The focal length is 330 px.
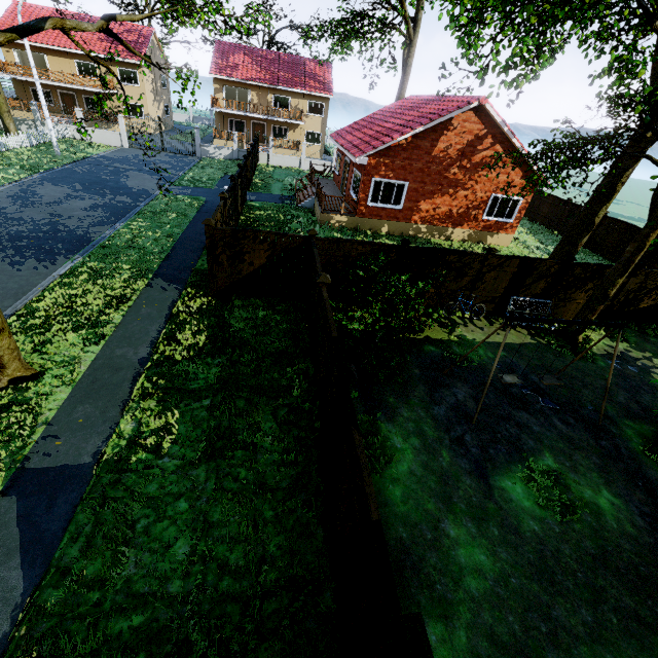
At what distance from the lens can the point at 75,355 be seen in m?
7.98

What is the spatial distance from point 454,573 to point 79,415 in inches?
292

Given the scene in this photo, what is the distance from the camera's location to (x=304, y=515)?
18.2 ft

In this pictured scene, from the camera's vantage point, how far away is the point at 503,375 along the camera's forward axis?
838 cm

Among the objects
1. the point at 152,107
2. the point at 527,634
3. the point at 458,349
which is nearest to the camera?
the point at 527,634

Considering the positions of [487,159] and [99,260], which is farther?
[487,159]

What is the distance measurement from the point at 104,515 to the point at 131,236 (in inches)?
487

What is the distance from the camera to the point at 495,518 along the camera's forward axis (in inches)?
233

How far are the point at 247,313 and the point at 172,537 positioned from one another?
6093mm

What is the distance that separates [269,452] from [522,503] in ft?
16.3

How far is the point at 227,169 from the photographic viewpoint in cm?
2794

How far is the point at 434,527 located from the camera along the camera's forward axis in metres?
5.59

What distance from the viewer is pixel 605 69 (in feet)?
23.7

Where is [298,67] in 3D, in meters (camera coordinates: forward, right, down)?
(38.47, -3.55, -30.59)

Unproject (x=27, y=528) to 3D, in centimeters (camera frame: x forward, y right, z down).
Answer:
(494, -453, 300)

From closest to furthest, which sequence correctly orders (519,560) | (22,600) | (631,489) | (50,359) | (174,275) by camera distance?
(22,600) < (519,560) < (631,489) < (50,359) < (174,275)

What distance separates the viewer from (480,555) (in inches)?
211

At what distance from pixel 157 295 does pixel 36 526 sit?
23.1 ft

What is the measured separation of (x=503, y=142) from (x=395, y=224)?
6.63 metres

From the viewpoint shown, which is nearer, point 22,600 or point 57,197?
point 22,600

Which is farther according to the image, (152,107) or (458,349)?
(152,107)

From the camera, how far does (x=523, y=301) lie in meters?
12.4

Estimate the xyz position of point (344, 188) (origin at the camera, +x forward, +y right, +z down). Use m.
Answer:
(21.38, 1.04, -9.12)
